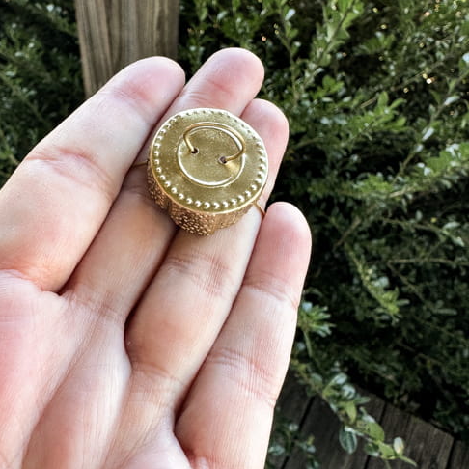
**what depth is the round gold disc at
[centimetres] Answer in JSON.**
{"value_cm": 17.0}

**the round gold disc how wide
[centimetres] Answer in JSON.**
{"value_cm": 2.3}

